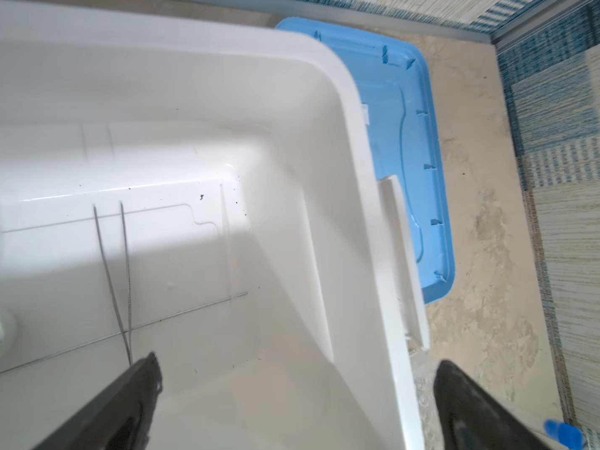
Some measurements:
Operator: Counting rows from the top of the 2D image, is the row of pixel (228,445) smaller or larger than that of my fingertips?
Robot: Larger.
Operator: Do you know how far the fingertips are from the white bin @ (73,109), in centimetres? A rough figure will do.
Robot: 15 cm.
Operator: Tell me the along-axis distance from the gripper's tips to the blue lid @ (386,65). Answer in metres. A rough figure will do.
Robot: 0.37 m.
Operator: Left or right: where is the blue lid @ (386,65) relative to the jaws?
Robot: Right.
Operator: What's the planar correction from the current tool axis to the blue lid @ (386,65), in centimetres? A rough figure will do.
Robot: 13 cm to the right and 9 cm up.
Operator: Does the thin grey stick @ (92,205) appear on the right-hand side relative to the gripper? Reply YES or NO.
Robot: NO.
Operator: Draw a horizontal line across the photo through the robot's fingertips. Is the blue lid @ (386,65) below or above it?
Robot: Above.
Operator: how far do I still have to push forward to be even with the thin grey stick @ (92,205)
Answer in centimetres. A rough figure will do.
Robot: 16 cm.
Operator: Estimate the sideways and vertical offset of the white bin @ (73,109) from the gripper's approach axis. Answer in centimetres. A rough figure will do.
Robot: 10 cm to the left and 7 cm up.
